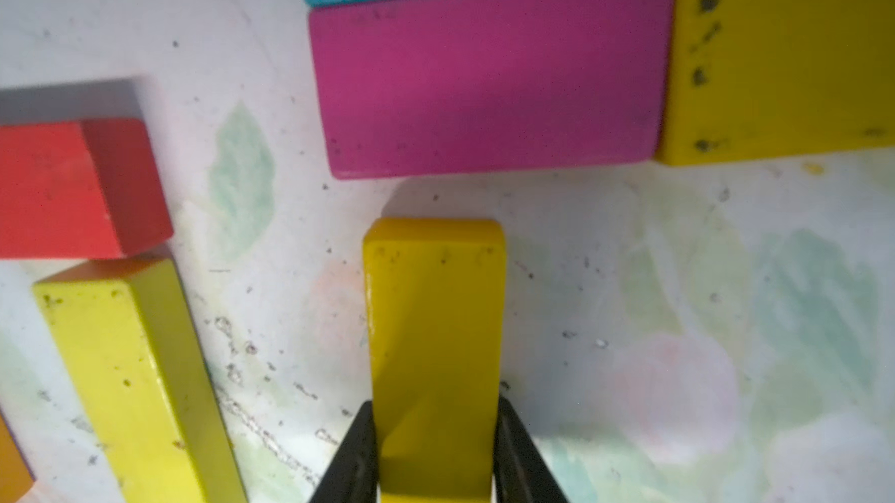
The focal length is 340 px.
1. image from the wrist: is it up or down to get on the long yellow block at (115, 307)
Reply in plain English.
I'd say up.
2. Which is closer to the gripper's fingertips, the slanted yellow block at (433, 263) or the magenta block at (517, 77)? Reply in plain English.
The slanted yellow block is nearer.
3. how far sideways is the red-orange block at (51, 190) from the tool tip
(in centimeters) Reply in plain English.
Should be 8 centimeters left.
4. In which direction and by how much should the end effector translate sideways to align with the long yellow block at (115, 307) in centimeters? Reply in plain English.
About 8 centimeters left.
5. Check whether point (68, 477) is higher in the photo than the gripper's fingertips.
No.
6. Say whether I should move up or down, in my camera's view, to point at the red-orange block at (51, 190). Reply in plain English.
Move the hand up.
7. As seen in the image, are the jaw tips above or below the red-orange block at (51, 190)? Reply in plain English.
The jaw tips appear below the red-orange block at (51, 190) in the image.
